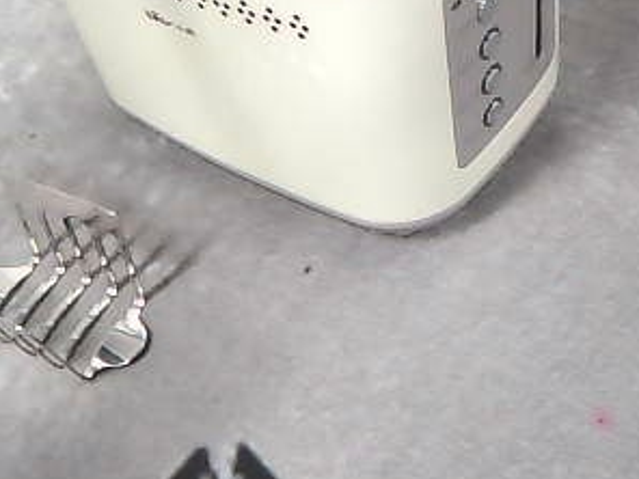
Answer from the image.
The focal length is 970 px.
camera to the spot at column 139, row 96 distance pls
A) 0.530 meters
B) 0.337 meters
A) 0.530 meters
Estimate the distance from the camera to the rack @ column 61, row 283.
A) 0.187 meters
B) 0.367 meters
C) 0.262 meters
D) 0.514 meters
D) 0.514 meters
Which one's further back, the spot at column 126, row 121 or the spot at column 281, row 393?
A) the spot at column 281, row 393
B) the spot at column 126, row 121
B) the spot at column 126, row 121
